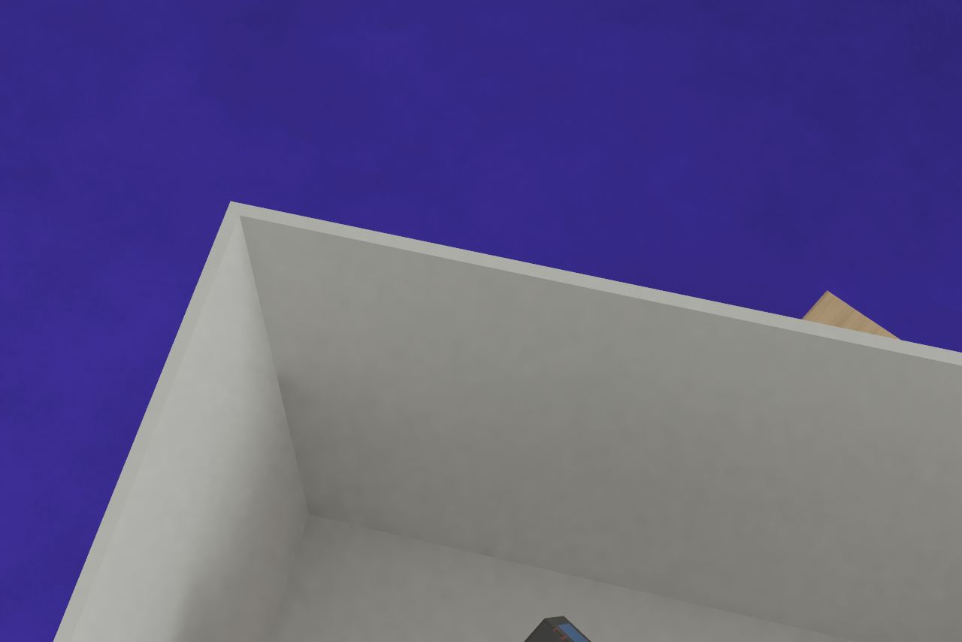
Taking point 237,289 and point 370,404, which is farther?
point 370,404

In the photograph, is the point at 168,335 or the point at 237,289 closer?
the point at 237,289

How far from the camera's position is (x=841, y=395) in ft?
1.503

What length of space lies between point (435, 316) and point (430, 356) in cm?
2.6

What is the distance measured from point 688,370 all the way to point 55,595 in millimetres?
299

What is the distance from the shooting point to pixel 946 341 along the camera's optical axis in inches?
27.07

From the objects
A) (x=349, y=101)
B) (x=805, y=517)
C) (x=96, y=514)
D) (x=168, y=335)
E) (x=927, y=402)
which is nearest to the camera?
(x=927, y=402)

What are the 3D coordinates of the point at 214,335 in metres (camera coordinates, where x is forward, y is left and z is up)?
(0.455, 0.078, -0.004)

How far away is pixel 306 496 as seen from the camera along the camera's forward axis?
62.5cm

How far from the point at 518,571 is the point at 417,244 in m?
0.220

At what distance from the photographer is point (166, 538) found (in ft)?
1.478

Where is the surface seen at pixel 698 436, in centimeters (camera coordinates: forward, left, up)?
(50.1, -7.0, -3.7)

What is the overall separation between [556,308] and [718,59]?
0.352 m

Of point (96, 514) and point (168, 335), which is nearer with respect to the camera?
point (96, 514)

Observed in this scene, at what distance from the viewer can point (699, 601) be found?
618 mm

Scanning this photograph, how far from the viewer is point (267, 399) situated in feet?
1.751

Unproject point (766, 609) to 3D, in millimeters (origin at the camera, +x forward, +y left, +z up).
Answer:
(608, -112, -113)

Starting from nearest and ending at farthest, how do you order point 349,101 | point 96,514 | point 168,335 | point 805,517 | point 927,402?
1. point 927,402
2. point 805,517
3. point 96,514
4. point 168,335
5. point 349,101

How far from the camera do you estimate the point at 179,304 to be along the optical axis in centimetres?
69.7

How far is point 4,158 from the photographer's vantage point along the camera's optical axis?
739 mm

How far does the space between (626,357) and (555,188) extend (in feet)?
0.887

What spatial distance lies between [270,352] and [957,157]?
1.244ft

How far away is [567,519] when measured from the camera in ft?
1.910
